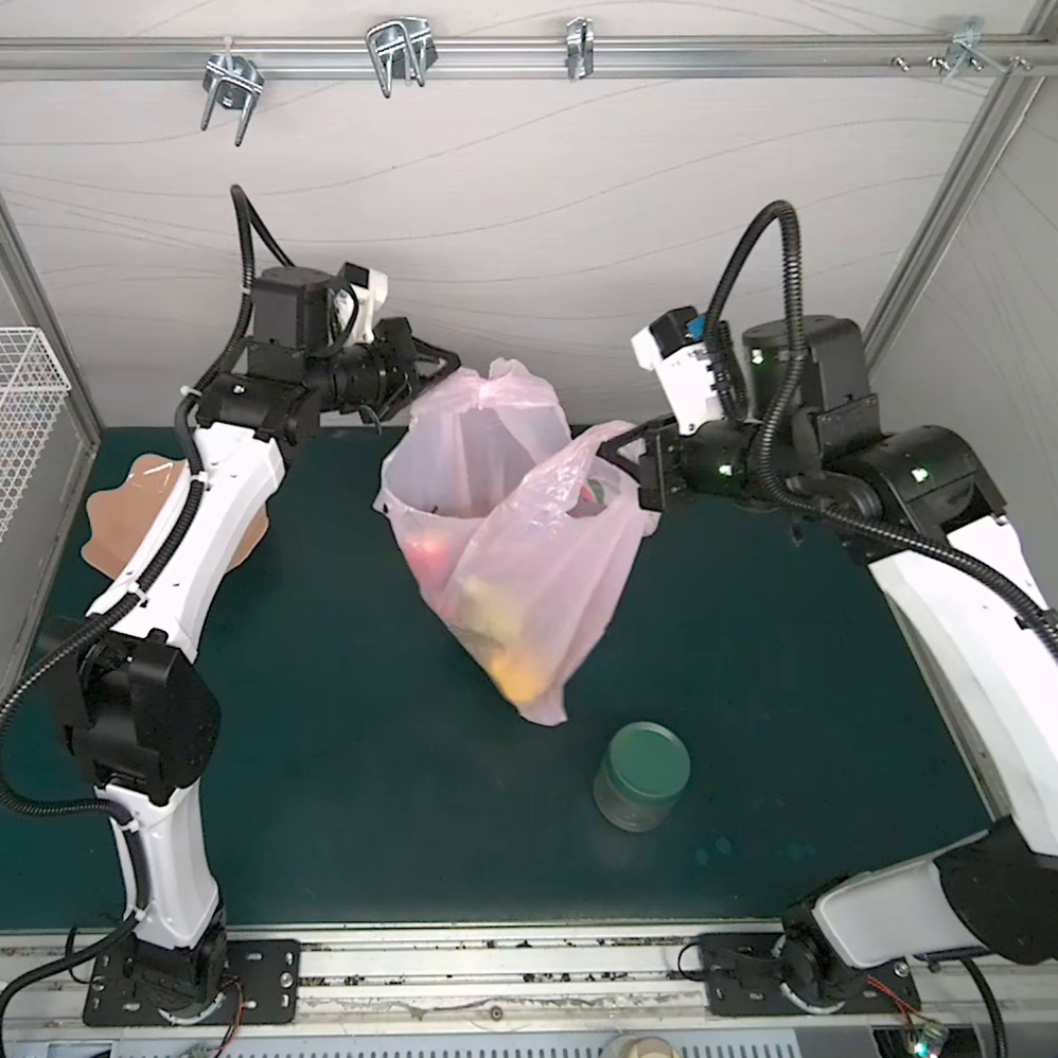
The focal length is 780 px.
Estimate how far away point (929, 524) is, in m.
0.435
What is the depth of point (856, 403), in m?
0.489
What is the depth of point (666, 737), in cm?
80.4
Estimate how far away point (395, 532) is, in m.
0.838
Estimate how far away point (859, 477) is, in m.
0.450
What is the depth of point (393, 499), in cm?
78.4
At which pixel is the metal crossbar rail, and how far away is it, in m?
(926, 53), 0.817 m
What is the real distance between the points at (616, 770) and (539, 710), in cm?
14.7
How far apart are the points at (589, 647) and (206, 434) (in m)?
0.471
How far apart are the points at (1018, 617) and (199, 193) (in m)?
0.939
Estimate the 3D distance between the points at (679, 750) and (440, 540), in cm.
32.8
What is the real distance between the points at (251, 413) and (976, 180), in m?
0.927
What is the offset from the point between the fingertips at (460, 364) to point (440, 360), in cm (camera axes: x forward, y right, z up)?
-1.0, -2.1, 0.1
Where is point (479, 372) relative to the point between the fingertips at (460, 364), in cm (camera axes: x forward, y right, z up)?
-3.0, 1.8, -1.3
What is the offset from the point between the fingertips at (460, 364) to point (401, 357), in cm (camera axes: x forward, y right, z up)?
-8.3, -5.7, -0.9
